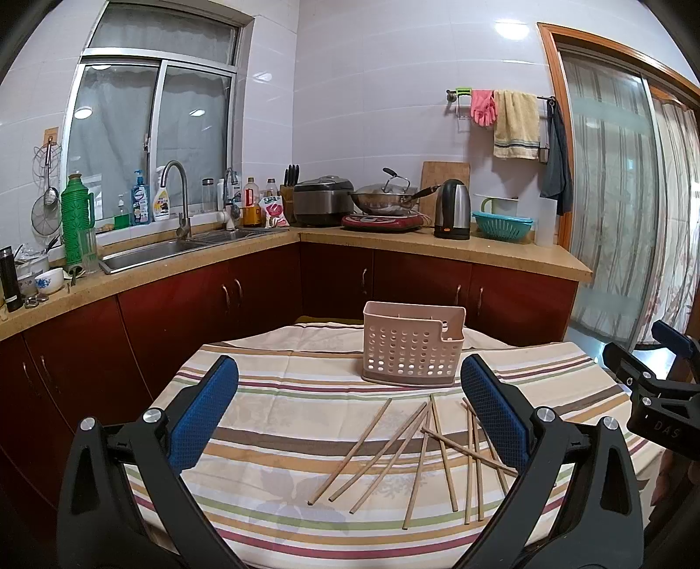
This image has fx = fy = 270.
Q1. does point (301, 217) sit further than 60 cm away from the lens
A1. yes

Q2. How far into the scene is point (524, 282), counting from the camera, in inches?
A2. 28.9

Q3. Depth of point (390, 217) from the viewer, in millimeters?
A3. 1114

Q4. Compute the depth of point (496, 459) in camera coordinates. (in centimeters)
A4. 29.5

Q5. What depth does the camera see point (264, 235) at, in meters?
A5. 1.035

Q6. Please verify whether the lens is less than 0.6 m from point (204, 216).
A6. no

